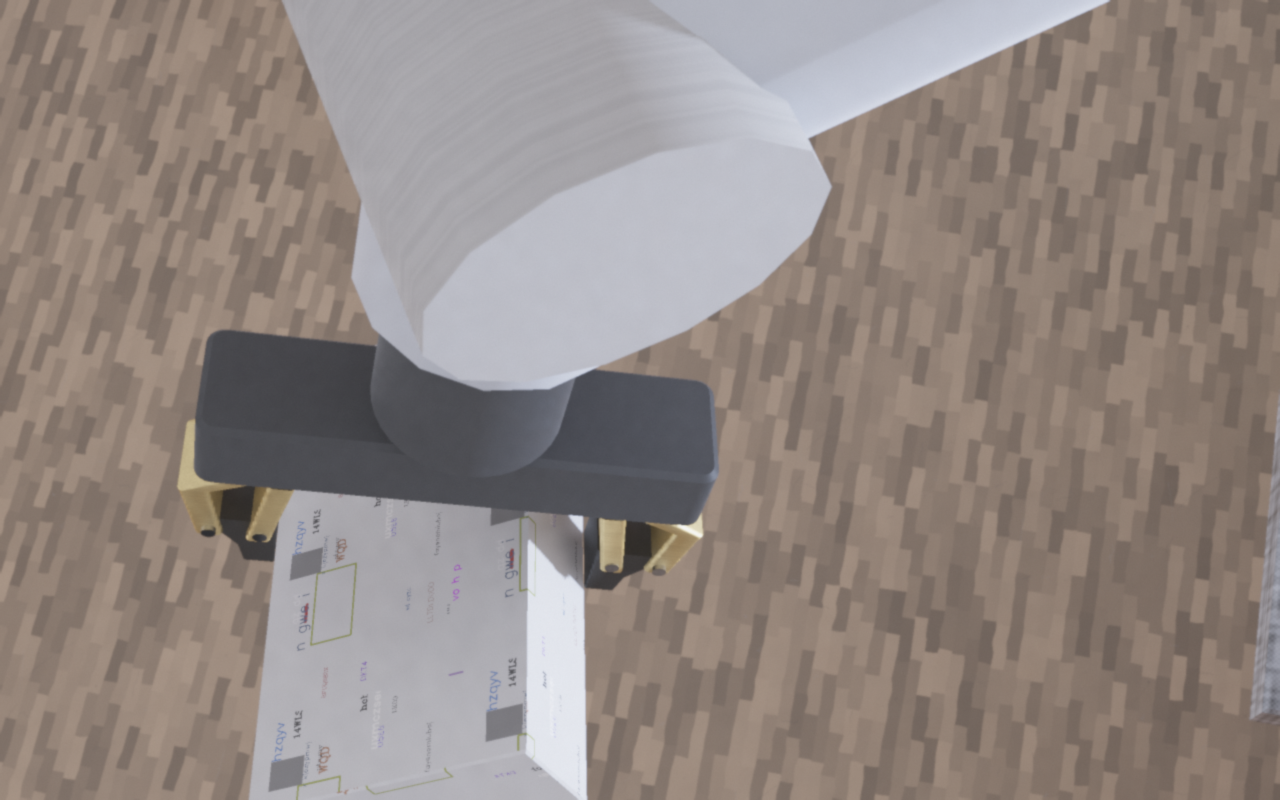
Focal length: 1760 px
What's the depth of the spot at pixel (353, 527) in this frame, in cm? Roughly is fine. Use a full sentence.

Looking through the camera, the spot at pixel (353, 527) is about 56 centimeters away.

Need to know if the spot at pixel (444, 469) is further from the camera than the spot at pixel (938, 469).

No.

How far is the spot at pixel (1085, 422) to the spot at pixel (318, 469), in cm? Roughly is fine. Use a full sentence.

From the spot at pixel (1085, 422) to the spot at pixel (318, 469) it is 150 centimeters.

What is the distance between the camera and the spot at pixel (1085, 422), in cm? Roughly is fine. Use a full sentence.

Along the camera's viewing axis, the spot at pixel (1085, 422) is 188 centimeters out.

